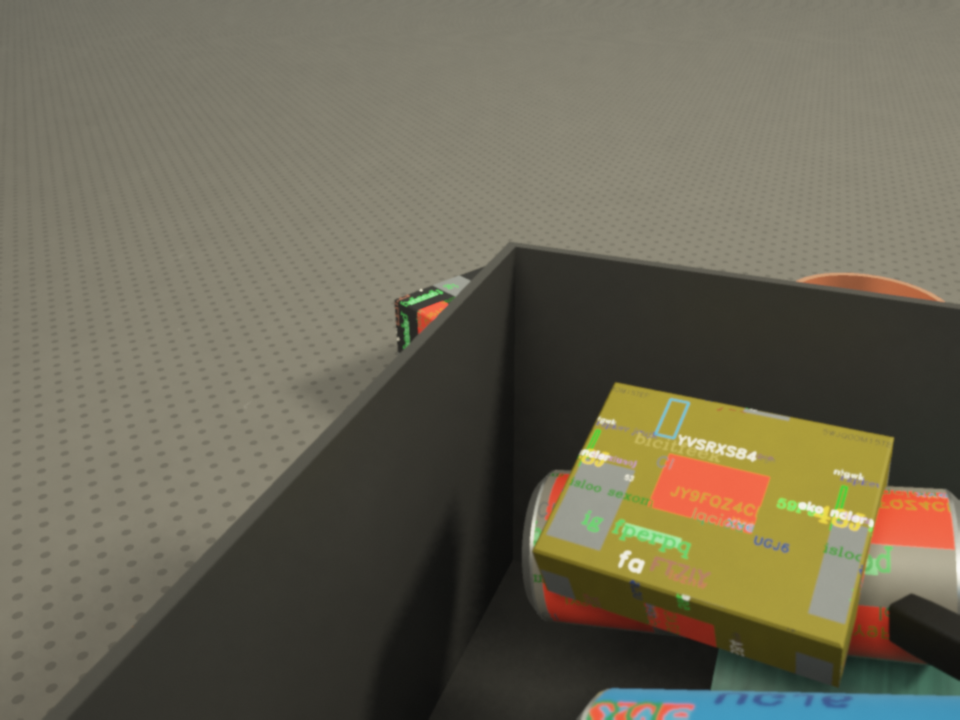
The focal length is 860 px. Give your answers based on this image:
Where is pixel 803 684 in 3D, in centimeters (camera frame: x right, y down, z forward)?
(10.4, 10.4, 27.7)

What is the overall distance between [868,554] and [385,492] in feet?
0.473

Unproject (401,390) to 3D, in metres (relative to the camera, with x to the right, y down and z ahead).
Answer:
(-0.024, 0.009, 0.268)

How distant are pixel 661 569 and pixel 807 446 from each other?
0.061 meters

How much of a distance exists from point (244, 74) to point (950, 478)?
138.9 centimetres

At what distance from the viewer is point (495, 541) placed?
1.297 ft

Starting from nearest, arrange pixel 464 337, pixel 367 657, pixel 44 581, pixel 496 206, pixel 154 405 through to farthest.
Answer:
1. pixel 367 657
2. pixel 464 337
3. pixel 44 581
4. pixel 154 405
5. pixel 496 206

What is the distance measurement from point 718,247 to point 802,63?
34.96 inches

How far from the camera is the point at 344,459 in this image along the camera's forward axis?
0.240 m

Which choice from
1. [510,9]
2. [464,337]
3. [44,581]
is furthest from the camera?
[510,9]

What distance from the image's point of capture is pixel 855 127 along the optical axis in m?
1.131

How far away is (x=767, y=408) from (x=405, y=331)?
25.8cm

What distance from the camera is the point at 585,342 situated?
1.167ft

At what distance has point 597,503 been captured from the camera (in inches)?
10.63

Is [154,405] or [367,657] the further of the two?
[154,405]

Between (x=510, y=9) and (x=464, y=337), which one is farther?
(x=510, y=9)

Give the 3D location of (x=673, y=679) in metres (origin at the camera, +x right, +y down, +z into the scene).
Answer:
(0.082, 0.135, 0.366)

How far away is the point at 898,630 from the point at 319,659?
0.162 m

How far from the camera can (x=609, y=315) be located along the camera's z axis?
346 mm

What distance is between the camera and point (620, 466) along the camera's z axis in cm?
27.7

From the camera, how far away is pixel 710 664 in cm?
37.3

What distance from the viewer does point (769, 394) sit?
0.336 metres
